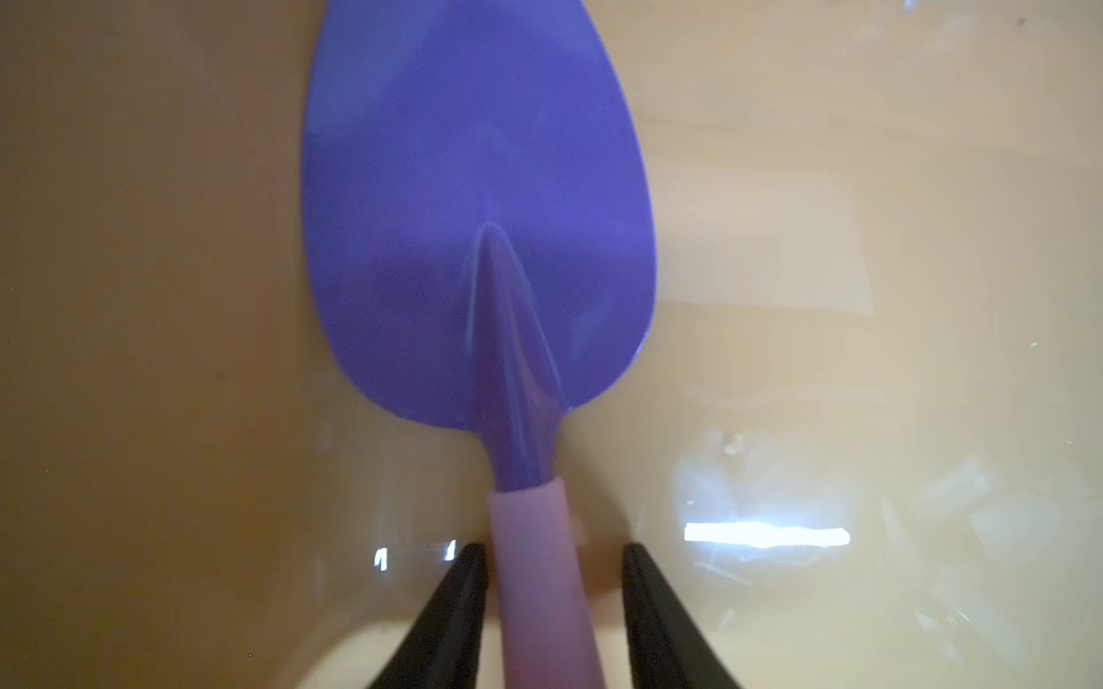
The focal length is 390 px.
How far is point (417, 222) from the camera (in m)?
0.084
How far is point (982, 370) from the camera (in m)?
0.091
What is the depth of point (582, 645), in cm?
7.8
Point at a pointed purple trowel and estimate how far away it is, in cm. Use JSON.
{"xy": [477, 209], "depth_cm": 8.4}
